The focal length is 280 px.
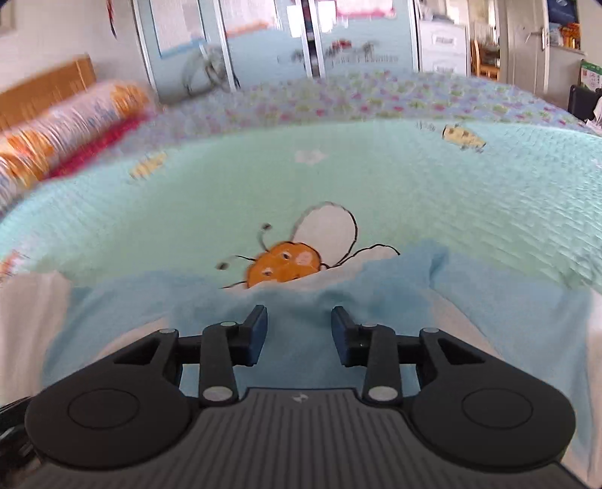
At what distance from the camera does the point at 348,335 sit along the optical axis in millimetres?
96

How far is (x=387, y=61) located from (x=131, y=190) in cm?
189.9

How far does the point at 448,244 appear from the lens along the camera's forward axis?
218mm

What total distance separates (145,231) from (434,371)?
336 mm

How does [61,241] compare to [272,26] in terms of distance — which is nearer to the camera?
[61,241]

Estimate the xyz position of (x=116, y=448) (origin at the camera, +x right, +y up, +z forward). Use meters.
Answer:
(-0.036, -0.039, 0.034)

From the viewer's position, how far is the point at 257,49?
64.79 inches

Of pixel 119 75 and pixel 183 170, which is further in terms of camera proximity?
pixel 119 75

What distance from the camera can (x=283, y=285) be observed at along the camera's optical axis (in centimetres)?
17.3

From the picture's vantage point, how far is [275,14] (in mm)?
1451

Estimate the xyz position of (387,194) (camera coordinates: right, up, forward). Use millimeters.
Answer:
(91, 55, 289)

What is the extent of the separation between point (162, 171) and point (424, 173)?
1.392 ft

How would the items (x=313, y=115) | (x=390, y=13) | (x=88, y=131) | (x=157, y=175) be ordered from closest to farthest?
1. (x=157, y=175)
2. (x=313, y=115)
3. (x=88, y=131)
4. (x=390, y=13)

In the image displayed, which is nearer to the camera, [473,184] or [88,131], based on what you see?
[473,184]

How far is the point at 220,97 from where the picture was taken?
1.029 meters

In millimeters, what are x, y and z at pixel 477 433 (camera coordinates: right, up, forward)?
(35, -38, 39)

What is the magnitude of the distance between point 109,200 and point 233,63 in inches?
71.77

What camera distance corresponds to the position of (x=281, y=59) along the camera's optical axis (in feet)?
5.537

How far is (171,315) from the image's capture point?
0.168m

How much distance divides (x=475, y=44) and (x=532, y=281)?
4600mm

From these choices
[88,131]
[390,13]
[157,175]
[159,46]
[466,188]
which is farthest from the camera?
[159,46]

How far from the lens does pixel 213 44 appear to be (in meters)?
1.597

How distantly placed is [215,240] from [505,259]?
0.882 ft
